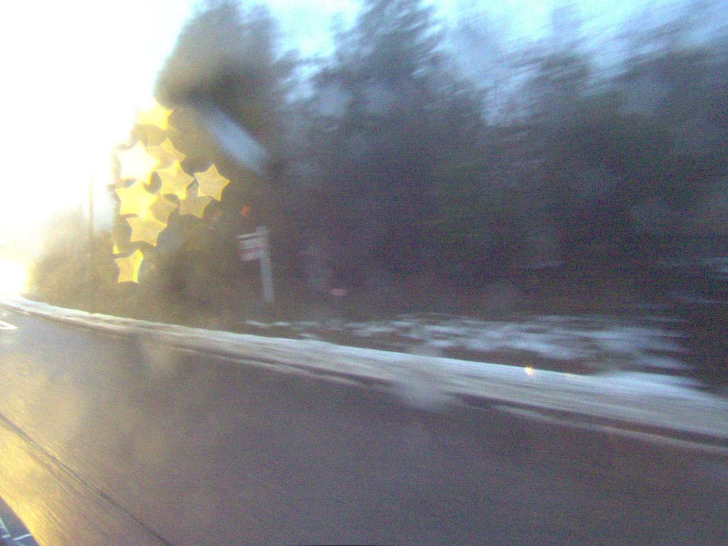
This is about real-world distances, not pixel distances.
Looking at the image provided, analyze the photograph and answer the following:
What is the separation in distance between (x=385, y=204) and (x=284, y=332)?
3615mm

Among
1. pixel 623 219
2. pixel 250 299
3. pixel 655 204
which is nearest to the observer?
pixel 655 204

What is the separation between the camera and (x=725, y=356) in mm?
5762

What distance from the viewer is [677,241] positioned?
681 cm

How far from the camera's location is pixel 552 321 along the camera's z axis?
7257 millimetres

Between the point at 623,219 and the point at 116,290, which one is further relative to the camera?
the point at 116,290

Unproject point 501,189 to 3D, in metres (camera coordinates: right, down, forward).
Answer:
(2.48, -1.47, 8.32)

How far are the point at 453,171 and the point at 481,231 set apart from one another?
1.21 metres

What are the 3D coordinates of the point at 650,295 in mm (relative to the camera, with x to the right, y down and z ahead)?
(4229, 330, 6893)

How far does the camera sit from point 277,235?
1247 centimetres

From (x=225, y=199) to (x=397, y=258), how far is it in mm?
5055

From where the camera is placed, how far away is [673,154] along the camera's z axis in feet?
17.2

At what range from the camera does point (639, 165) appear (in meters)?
5.64

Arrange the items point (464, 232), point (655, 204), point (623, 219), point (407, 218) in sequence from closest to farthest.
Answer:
point (655, 204), point (623, 219), point (464, 232), point (407, 218)

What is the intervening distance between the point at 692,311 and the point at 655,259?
879mm

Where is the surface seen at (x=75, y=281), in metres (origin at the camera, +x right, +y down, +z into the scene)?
(-16.63, 0.48, 25.46)

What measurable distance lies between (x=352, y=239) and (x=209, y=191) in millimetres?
4436

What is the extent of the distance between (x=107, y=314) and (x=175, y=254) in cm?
671

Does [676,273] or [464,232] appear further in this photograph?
[464,232]

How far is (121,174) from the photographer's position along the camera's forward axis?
15.1 m

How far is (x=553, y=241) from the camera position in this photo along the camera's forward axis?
792cm

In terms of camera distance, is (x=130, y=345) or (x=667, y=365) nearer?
(x=667, y=365)

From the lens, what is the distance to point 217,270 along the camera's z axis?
47.7 ft
